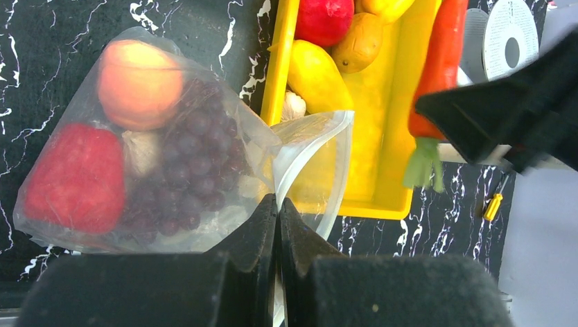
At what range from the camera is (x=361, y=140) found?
464 millimetres

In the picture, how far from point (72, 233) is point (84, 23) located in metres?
0.195

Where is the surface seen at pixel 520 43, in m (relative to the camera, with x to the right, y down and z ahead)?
(0.437, -0.226, 0.571)

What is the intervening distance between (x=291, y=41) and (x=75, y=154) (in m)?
0.231

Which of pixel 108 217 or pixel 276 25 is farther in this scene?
pixel 276 25

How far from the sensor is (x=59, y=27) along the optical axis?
268 mm

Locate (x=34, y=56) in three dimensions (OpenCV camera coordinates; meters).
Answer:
(-0.228, -0.096, 0.260)

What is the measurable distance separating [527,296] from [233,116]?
84.5 centimetres

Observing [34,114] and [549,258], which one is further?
[549,258]

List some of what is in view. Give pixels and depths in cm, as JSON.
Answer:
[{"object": "orange fruit", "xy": [139, 82], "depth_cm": 25.3}, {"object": "red fruit", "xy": [326, 17], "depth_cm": 33.6}]

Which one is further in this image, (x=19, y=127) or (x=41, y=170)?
(x=19, y=127)

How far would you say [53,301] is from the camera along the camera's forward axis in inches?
1.17

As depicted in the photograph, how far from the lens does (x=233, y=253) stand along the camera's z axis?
79 millimetres

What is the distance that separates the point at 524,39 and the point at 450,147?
14.22 inches

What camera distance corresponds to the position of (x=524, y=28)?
1.882 feet

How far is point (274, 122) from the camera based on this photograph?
0.317 m

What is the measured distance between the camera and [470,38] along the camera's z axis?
553 mm

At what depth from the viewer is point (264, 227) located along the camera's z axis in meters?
0.099
